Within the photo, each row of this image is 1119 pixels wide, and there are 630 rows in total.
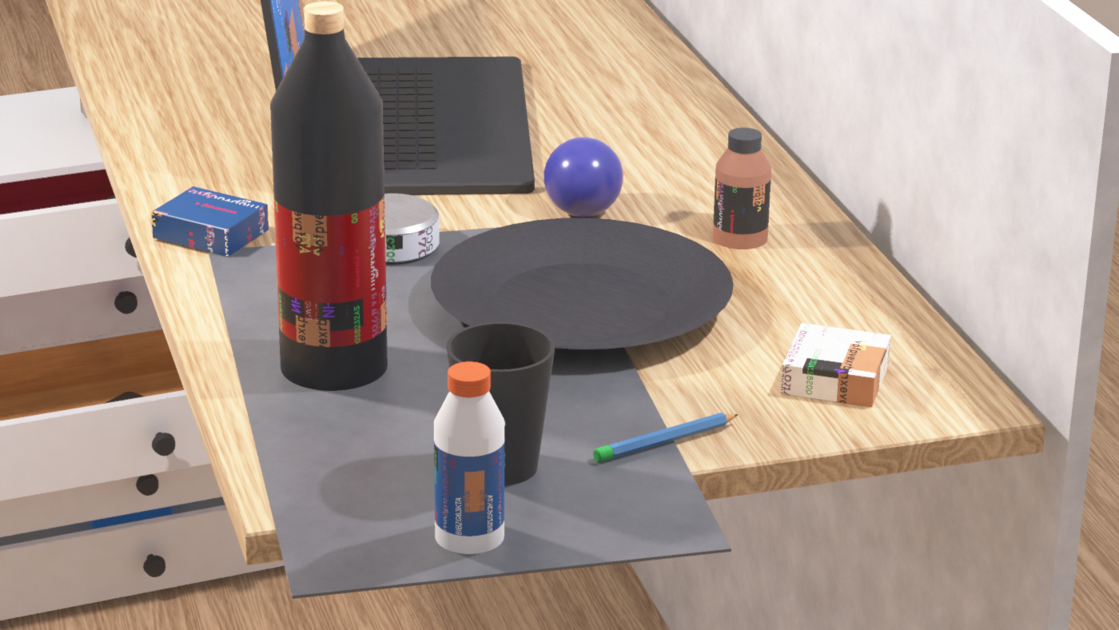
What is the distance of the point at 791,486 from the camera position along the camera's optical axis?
2.073 metres

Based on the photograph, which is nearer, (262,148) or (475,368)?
(475,368)

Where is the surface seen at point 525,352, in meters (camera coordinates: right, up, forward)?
(-0.026, -0.028, 2.030)

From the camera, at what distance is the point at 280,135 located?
2066mm

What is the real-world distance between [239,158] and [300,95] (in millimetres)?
541

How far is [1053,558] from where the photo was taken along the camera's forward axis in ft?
7.126

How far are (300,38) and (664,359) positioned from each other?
67.5 cm

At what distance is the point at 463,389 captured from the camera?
6.163ft

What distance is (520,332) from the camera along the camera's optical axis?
202.7 cm

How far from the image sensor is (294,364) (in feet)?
7.052

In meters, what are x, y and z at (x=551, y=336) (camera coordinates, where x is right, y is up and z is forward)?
(-0.006, -0.018, 2.231)

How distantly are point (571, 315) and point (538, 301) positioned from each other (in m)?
0.040

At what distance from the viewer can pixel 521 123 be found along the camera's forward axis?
2635 mm

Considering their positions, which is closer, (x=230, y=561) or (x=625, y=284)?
(x=625, y=284)

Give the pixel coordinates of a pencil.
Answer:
[662, 436]

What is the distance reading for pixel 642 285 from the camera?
7.612 feet

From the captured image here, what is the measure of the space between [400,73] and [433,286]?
0.535m

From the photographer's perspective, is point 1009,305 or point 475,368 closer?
point 475,368
